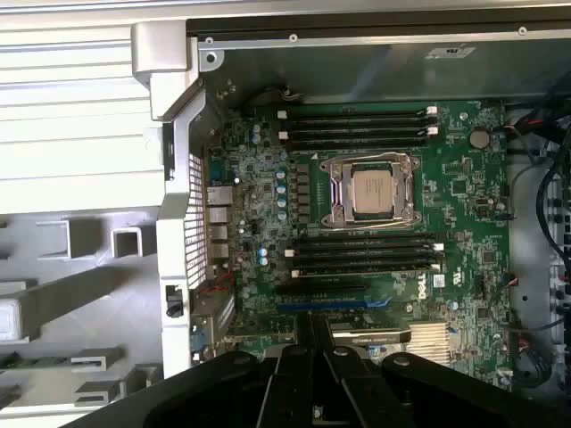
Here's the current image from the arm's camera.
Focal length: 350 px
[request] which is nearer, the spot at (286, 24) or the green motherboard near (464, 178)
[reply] The spot at (286, 24).
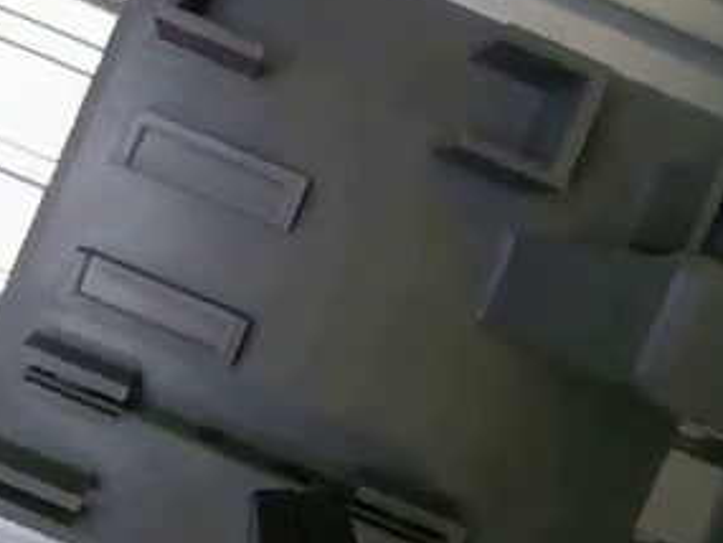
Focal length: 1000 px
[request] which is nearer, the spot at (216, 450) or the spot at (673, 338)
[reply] The spot at (673, 338).
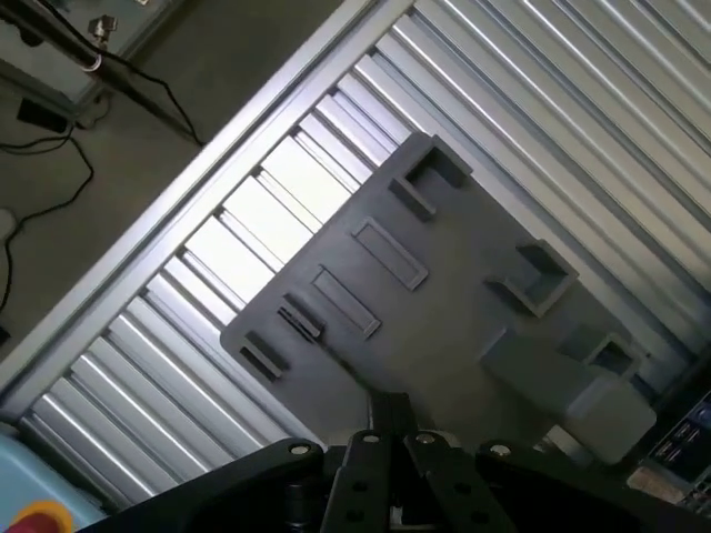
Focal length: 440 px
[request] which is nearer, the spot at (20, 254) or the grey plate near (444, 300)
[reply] The grey plate near (444, 300).
